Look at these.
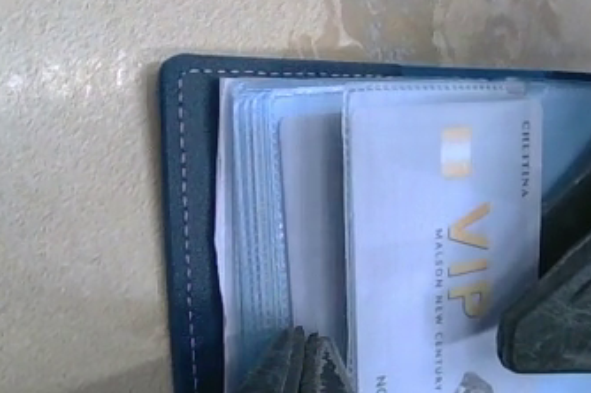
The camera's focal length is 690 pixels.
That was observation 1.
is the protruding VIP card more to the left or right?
right
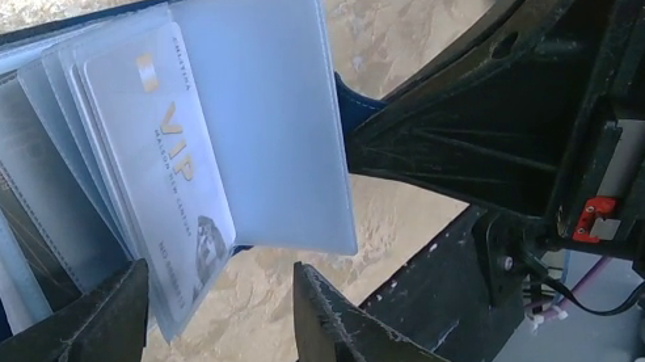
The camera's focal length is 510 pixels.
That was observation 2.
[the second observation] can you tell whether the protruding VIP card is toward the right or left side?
left
